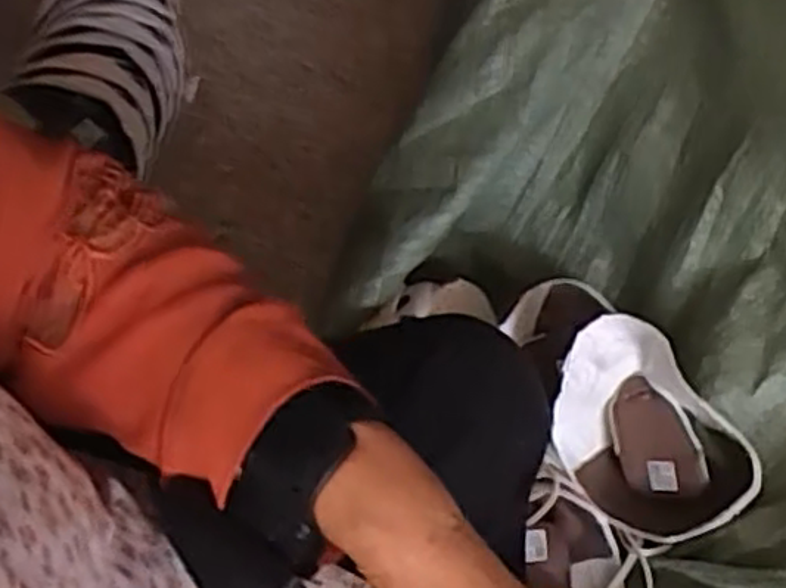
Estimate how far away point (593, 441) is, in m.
0.757
